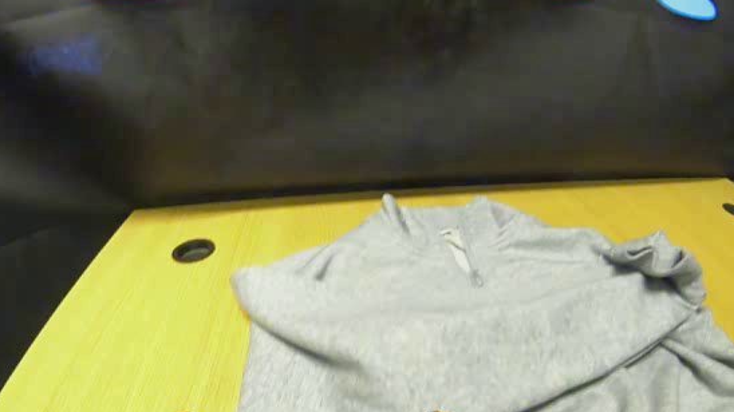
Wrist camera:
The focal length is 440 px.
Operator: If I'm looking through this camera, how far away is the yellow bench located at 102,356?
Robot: Somewhere near 31.3 centimeters.
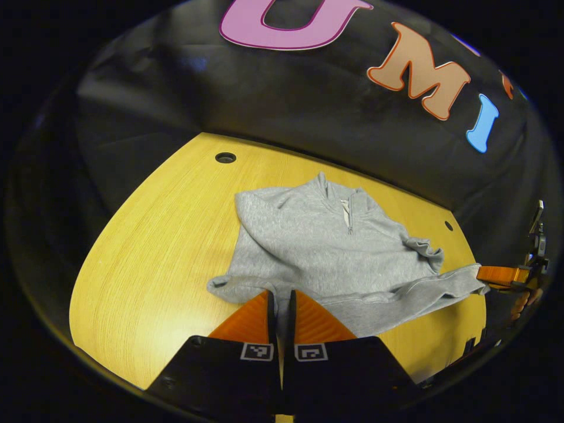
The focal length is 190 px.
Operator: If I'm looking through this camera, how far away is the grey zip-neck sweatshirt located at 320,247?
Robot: Somewhere near 27.7 centimeters.
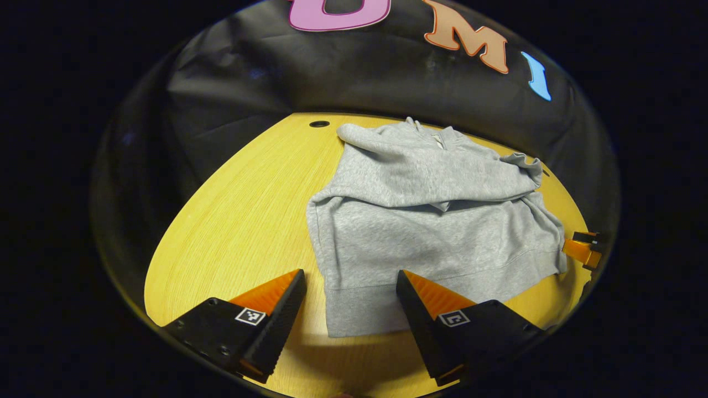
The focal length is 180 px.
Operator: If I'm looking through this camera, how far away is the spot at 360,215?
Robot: Somewhere near 19.4 centimeters.
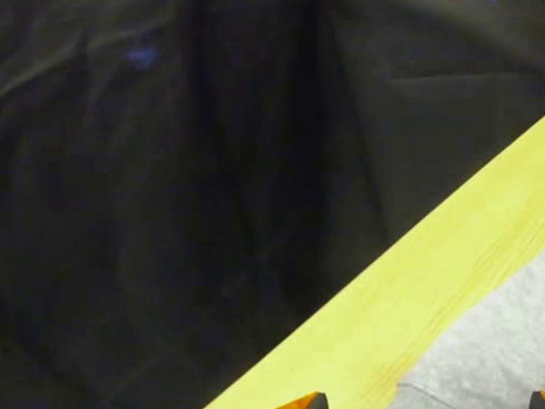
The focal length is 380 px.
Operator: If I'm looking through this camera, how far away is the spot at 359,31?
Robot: Somewhere near 56.6 centimeters.
